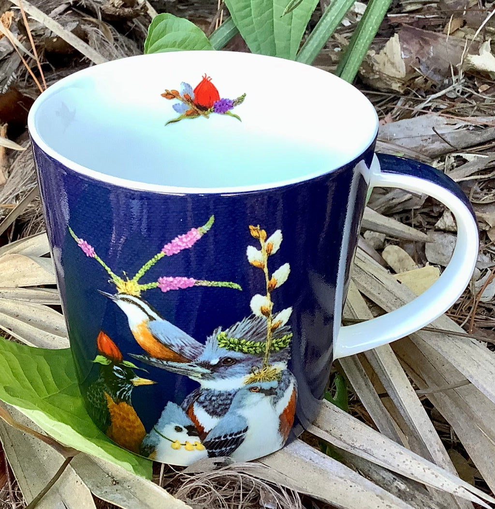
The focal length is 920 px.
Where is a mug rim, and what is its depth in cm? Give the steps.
Position in the image: (170, 188)
Edge pixels: (27, 126), (376, 132)
Size in pixels = √((376 − 27)² + (132 − 126)²) = 349 px
Actual size ≈ 9.1 cm
Depth = focal length × actual size / size in pixels = 920 × 9.1 / 349 = 24.0 cm
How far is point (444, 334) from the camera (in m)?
0.32
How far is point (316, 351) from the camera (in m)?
0.27
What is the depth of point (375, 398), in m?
0.31
